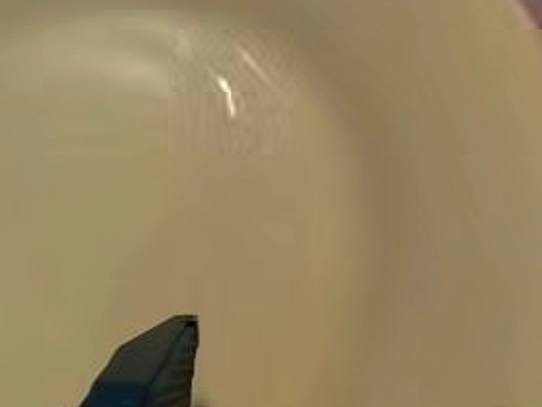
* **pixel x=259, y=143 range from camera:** 16.1 cm
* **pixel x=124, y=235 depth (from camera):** 15.7 cm
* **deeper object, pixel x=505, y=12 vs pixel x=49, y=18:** pixel x=49, y=18
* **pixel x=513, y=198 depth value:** 10.4 cm
